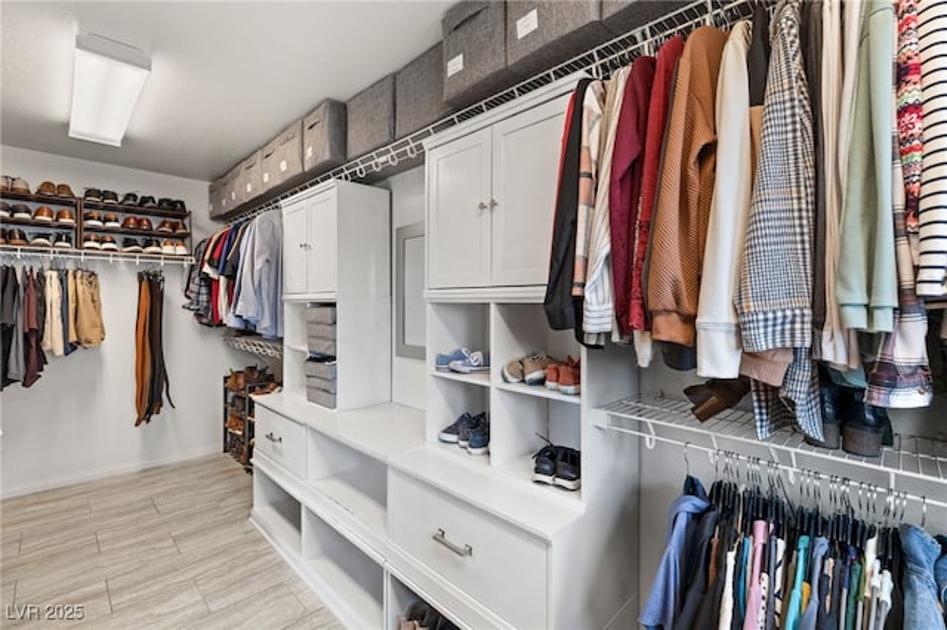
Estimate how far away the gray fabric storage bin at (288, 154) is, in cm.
268.0
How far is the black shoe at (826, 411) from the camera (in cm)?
95.9
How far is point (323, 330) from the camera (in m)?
2.492
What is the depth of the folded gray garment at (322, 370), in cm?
247.5
